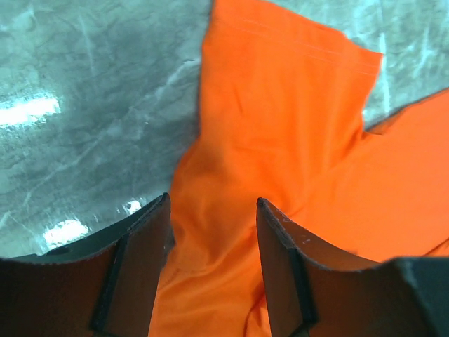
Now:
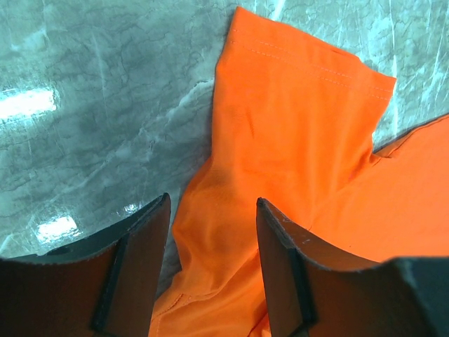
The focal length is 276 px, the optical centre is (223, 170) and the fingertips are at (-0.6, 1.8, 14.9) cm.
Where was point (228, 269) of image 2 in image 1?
[223, 245]
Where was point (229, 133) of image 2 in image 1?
[217, 111]
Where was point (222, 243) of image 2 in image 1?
[216, 220]
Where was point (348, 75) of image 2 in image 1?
[334, 51]
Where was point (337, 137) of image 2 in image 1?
[327, 114]
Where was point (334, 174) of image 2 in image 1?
[326, 151]
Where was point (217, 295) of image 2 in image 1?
[214, 271]
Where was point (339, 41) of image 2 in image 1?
[324, 18]
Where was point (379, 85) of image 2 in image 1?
[366, 61]
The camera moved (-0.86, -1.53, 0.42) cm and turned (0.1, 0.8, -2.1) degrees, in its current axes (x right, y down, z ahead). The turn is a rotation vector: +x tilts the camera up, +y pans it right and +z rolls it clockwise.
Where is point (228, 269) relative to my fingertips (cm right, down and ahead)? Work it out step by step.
Same point in image 1: (223, 245)
Lens distortion: small
Corrected for the turn = (223, 245) rotated by (-0.1, -0.8, 2.1) degrees = (216, 245)
Shift in y = 245 - 269 = -24 px
Pixels from centre = 245 - 170 = 75 px
Depth = (focal length · move down - pixels from centre · move ahead) / shift = (276 · (-1.53) - 75 · 0.42) / (-24) = (-422.28 - 31.5) / (-24) = -453.78 / (-24) = 18.9 cm
Right of the camera = (x - centre x) · depth / focal length = (228 - 223) · 18.9 / 276 = 0.3 cm
Down from the camera = (y - centre y) · depth / focal length = (269 - 170) · 18.9 / 276 = 6.8 cm
From the fingertips = (right, down, depth) - fingertips = (0.3, 6.8, 18.9) - (-0.6, 1.8, 14.9) = (0.9, 5.0, 4.0) cm
Between the fingers? no
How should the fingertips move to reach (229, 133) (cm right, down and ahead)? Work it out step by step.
Same point in image 1: (217, 111)
Lens distortion: small
Corrected for the turn = (217, 111) rotated by (-0.1, -0.8, 2.1) degrees = (215, 111)
Shift in y = 111 - 133 = -22 px
Pixels from centre = 111 - 170 = -59 px
Depth = (focal length · move down - pixels from centre · move ahead) / shift = (276 · (-1.53) - (-59) · 0.42) / (-22) = (-422.28 - (-24.78)) / (-22) = -397.5 / (-22) = 18.1 cm
Right of the camera = (x - centre x) · depth / focal length = (229 - 223) · 18.1 / 276 = 0.4 cm
Down from the camera = (y - centre y) · depth / focal length = (133 - 170) · 18.1 / 276 = -2.4 cm
From the fingertips = (right, down, depth) - fingertips = (0.4, -2.4, 18.1) - (-0.6, 1.8, 14.9) = (1.0, -4.2, 3.2) cm
Between the fingers? no
